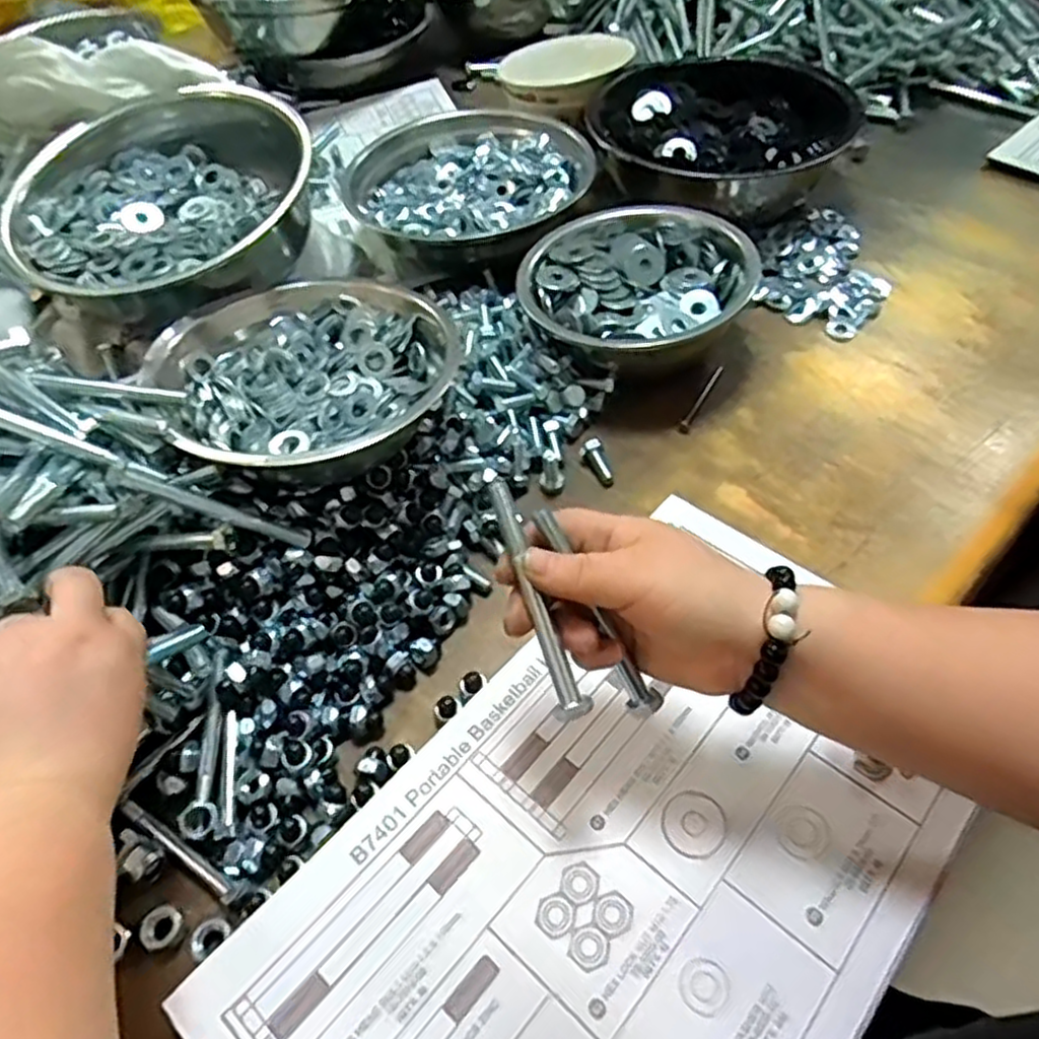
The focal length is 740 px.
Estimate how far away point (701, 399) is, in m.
0.545
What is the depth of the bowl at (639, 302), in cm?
56.8
